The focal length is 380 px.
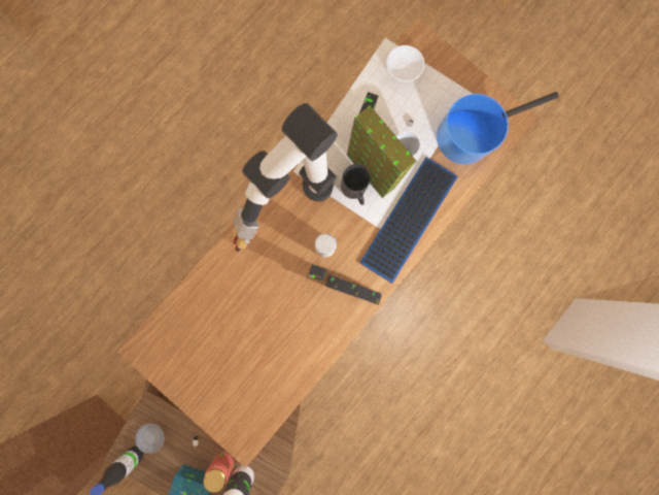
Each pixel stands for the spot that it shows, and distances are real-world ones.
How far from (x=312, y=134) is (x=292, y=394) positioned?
856 millimetres

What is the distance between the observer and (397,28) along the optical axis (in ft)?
7.237

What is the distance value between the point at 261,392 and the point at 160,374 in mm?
333

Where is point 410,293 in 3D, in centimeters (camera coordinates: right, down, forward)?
(44.6, 25.3, 207.0)

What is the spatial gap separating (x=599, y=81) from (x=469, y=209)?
1.108 meters

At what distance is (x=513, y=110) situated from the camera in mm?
1203

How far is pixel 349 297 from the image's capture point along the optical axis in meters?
1.257

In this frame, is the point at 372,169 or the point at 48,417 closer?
the point at 372,169

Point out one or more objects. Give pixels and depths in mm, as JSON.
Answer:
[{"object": "can", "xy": [325, 244], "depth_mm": 1148}, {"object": "bowl", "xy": [405, 63], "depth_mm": 1330}, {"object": "mug", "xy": [355, 182], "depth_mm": 1287}, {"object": "keyboard", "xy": [409, 220], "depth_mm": 1270}]

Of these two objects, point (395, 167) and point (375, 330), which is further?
point (375, 330)

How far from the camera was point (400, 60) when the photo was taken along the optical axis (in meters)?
1.330

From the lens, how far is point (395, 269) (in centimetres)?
125.4

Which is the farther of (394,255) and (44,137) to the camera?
(44,137)

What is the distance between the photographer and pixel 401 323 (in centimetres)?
205.4

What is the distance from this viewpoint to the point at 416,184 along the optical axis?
128.1cm

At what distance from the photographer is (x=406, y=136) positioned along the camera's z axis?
122.5 centimetres

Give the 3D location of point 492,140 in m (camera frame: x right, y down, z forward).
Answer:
(0.563, -0.368, 1.295)

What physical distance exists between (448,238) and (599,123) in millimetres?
1132
